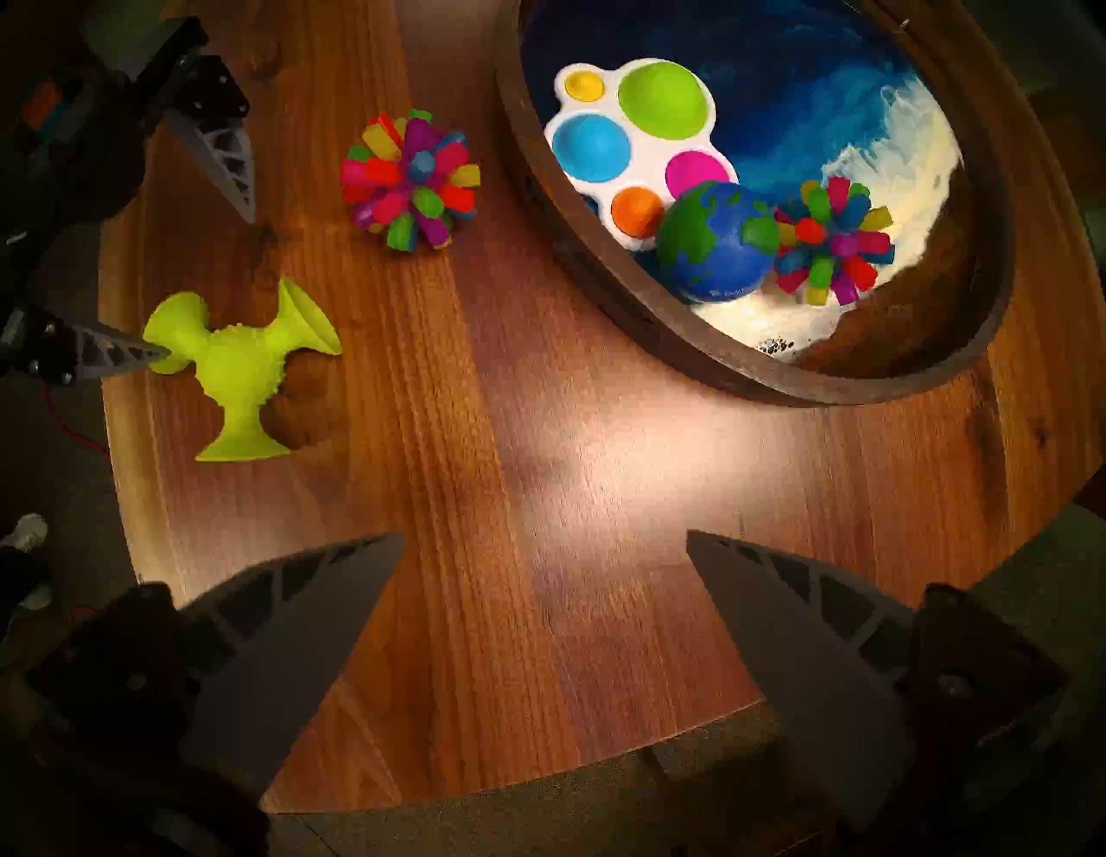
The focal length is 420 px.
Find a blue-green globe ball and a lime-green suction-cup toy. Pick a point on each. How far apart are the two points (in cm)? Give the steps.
Blue-green globe ball: at (708, 266), depth ~ 20.1 cm
Lime-green suction-cup toy: at (239, 361), depth ~ 20.4 cm
Difference across the image ~ 24.5 cm
Depth difference = 20.4 - 20.1 = 0.3 cm
Total distance = sqrt(difference across the image**2 + depth difference**2) = sqrt(24.5**2 + 0.3**2) = 24.5 cm
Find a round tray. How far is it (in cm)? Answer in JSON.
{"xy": [927, 322], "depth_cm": 26.6}
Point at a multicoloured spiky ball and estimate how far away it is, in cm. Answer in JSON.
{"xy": [831, 239], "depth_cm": 20.4}
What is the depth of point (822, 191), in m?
0.199
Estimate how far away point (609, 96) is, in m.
0.243
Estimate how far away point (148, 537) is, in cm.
23.4
